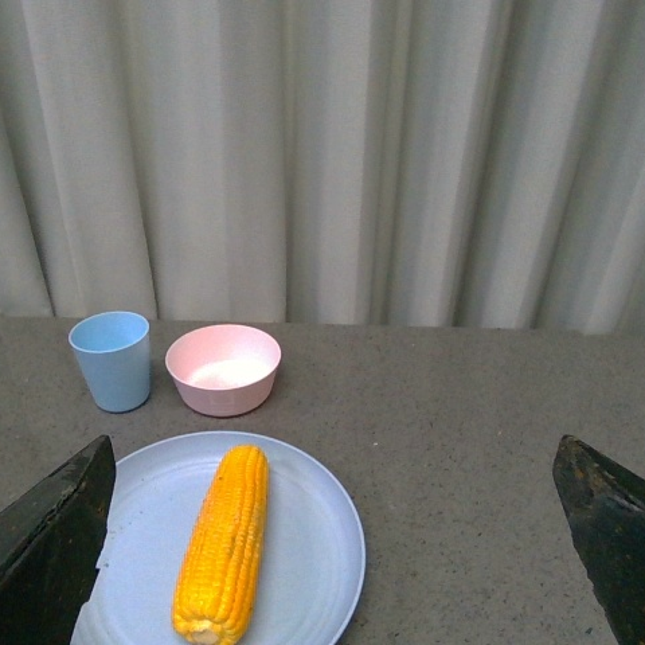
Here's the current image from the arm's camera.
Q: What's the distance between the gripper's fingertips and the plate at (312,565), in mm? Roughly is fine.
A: 320 mm
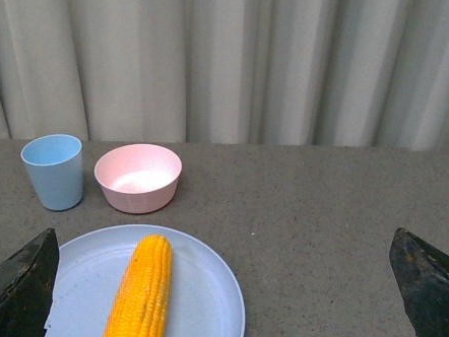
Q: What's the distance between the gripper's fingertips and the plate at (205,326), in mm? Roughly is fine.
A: 320 mm
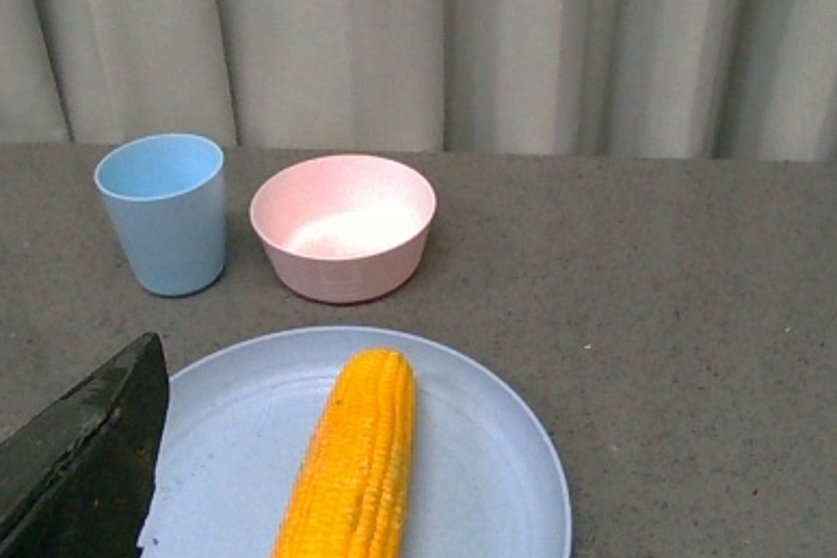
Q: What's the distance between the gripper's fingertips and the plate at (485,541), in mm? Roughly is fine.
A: 321 mm
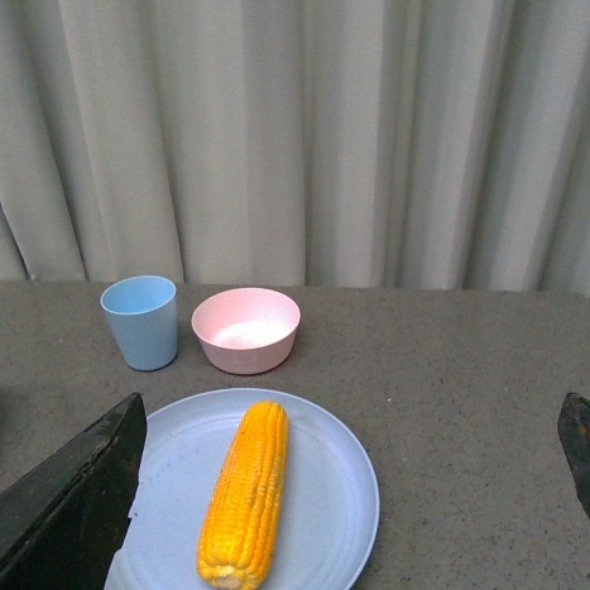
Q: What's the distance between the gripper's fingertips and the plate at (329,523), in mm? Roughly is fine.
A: 315 mm
